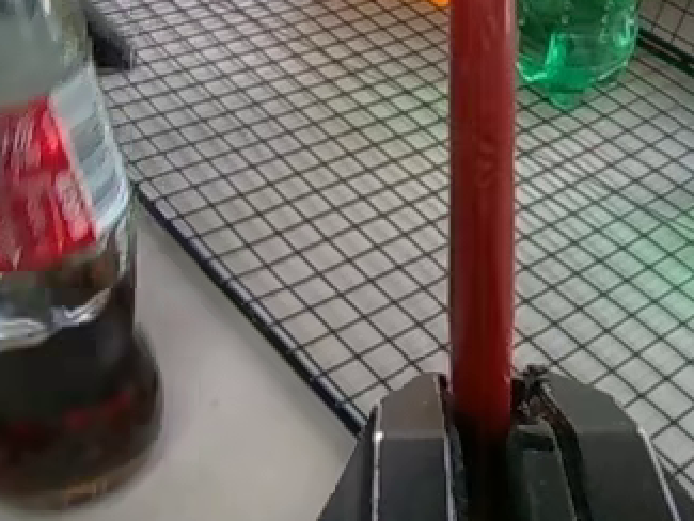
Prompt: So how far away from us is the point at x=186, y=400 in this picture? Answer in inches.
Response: Roughly 9.6 in.

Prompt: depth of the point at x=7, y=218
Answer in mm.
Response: The camera is 164 mm from the point at x=7, y=218.

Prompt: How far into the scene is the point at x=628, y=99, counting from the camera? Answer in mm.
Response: It's 375 mm away.

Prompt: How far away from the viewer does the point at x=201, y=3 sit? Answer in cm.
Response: About 40.4 cm.

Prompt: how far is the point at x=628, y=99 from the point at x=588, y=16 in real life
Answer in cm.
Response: approx 5.9 cm

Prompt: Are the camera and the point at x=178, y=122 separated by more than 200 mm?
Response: Yes.

